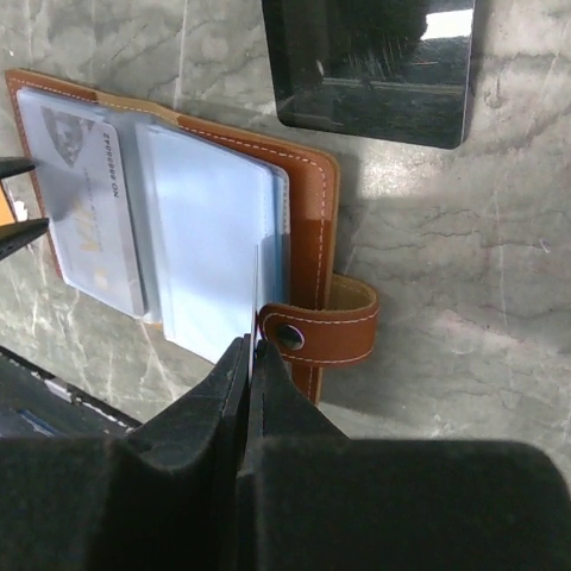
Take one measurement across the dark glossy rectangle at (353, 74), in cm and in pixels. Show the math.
Real size ≈ 5.4 cm
Edge pixels: (271, 74), (476, 74)
Size in the image = 476 - 271 = 205 px
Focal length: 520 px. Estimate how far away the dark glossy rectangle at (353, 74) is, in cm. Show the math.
Depth = focal length × real size / size in the image = 520 × 5.4 / 205 = 13.7 cm
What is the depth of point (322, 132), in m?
0.145
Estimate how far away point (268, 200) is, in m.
0.154
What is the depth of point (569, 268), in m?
0.124
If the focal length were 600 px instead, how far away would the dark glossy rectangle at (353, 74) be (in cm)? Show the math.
Depth = focal length × real size / size in the image = 600 × 5.4 / 205 = 15.8 cm
